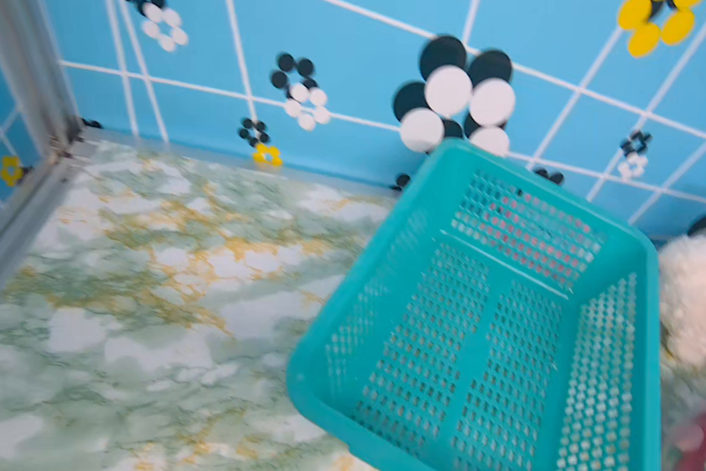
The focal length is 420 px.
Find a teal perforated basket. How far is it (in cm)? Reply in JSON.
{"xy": [474, 362], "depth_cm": 44.6}
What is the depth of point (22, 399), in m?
0.325
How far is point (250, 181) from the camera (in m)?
0.530
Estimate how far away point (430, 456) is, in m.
0.376
